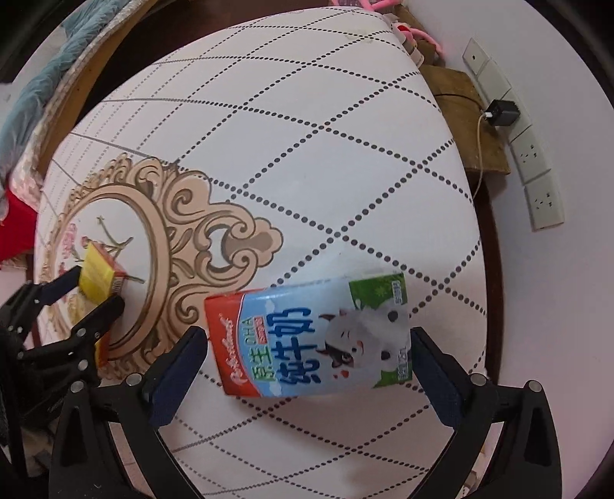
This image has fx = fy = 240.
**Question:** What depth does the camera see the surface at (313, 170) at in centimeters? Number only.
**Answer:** 13.9

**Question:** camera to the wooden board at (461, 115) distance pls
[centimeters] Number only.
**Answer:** 32.7

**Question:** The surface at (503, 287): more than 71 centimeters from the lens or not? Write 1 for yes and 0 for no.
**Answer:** 0

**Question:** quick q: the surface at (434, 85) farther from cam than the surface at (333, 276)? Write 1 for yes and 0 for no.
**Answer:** 1

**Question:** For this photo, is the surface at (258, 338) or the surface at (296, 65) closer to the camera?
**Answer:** surface at (258, 338)

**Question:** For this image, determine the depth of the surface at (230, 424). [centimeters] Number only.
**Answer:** 13.7

